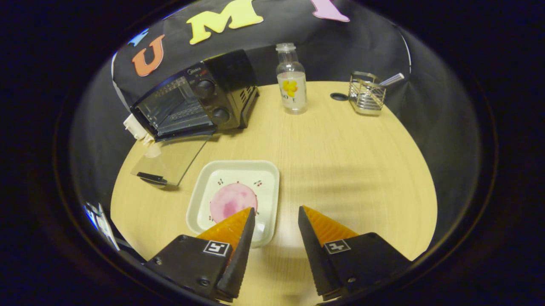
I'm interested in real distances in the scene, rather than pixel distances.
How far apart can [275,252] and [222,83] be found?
1.012 ft

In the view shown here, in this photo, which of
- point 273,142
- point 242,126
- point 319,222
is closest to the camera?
point 319,222

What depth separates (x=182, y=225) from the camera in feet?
0.560

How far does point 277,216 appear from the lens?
0.164 m

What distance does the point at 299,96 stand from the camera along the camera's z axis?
0.261 metres

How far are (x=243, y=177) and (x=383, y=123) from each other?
0.330 meters

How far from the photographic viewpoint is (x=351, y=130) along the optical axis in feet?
0.774

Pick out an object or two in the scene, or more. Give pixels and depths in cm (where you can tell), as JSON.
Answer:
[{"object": "oven", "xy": [196, 106]}, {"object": "white tray", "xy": [238, 166], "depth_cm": 22.4}, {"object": "small black cap", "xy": [339, 96], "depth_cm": 31.8}, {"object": "clear bottle", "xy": [291, 80]}, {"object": "wire holder", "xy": [366, 91]}]

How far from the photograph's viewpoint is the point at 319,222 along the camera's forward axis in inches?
4.03

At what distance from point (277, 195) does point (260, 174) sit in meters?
0.056

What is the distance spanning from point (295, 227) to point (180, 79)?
0.336 meters

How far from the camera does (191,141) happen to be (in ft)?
1.023

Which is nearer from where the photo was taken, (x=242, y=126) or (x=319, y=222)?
(x=319, y=222)

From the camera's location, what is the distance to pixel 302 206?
137 mm

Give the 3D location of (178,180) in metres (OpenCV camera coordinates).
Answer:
(-0.206, 0.059, 0.237)

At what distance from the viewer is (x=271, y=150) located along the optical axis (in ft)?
0.784

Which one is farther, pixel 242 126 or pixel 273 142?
pixel 242 126

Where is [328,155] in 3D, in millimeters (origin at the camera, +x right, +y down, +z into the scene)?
(91, -2, 210)
